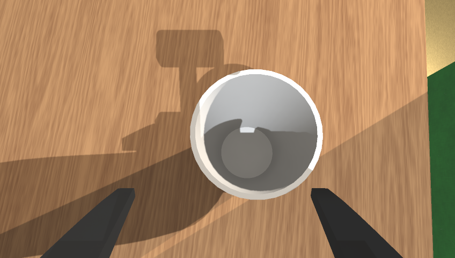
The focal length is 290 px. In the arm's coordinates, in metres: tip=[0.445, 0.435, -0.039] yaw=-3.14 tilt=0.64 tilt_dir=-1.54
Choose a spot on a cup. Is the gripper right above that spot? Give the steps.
Cup: at (256, 134)
Spot straight below the gripper: (224, 190)
Offset right in the picture ≈ 0.027 m
Offset up in the picture ≈ 0.050 m
Picture right, in the arm's axes = (cos(yaw), sin(yaw)) = (cos(-3.14), sin(-3.14)) = (-1.000, -0.002)
Picture up, in the arm's axes = (-sin(yaw), cos(yaw)) = (0.002, -1.000)
Move = offset right × picture right + offset up × picture up = 0.027 × (-1.000, -0.002) + 0.050 × (0.002, -1.000) = (-0.027, -0.050) m
Goal = tip + move = (0.445, 0.435) + (-0.027, -0.050) = (0.418, 0.385) m
Distance to move = √((-0.027)² + (-0.050)²) = 0.057 m
Lined up (within 0.02 m)? 0.057 ≥ 0.02, so no
